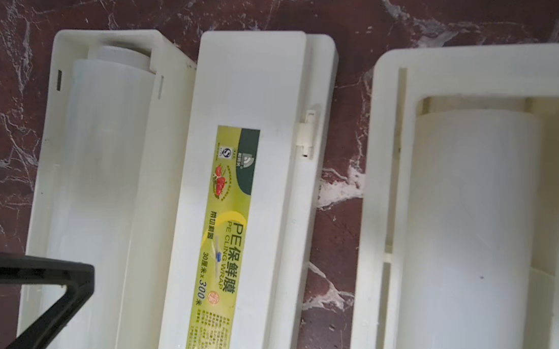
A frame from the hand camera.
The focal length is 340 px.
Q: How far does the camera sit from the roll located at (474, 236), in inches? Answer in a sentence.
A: The distance between the lens and the roll located at (474, 236) is 5.9 in.
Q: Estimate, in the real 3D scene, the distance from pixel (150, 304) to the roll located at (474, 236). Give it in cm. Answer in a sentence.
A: Going straight from pixel (150, 304) to the roll located at (474, 236) covers 19.8 cm.
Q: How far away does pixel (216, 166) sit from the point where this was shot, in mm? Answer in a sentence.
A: Pixel (216, 166) appears at a camera distance of 223 mm.
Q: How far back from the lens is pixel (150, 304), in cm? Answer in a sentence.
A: The depth of pixel (150, 304) is 22.8 cm.
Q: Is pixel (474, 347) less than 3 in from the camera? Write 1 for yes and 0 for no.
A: 0
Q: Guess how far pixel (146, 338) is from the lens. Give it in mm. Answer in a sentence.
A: The estimated depth of pixel (146, 338) from the camera is 225 mm.
